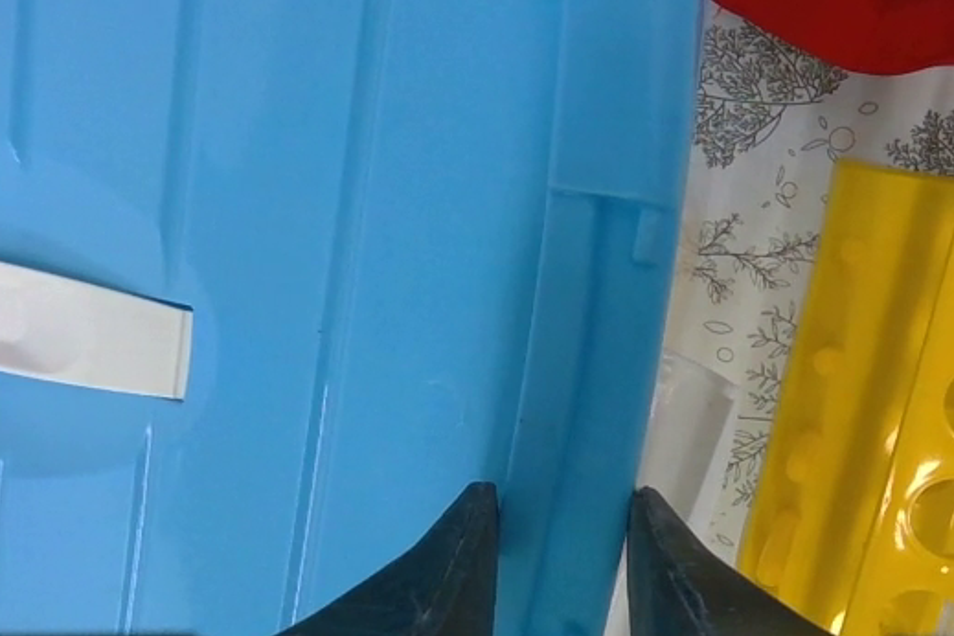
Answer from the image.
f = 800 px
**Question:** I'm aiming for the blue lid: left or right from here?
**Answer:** left

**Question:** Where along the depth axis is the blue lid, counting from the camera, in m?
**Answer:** 0.155

